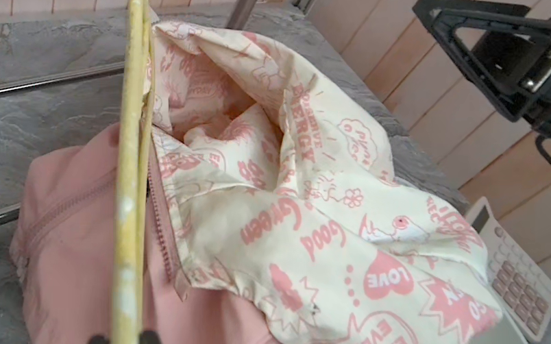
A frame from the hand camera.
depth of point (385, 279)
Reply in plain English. The distance from the camera to point (385, 279) is 11.0 inches.
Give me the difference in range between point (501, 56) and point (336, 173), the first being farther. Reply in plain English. Depth-wise, point (501, 56) exceeds point (336, 173) by 3.0 inches.
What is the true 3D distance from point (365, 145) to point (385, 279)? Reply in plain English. Straight-line distance, point (365, 145) to point (385, 279): 3.1 inches.
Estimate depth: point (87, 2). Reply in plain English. Point (87, 2) is at a depth of 26.9 inches.
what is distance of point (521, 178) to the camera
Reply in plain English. Measured from the camera, point (521, 178) is 33.9 inches away.
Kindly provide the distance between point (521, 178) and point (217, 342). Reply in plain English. A straight line from point (521, 178) to point (217, 342) would be 27.9 inches long.
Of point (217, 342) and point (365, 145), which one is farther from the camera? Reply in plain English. From the camera's viewpoint, the farther of point (365, 145) and point (217, 342) is point (365, 145).
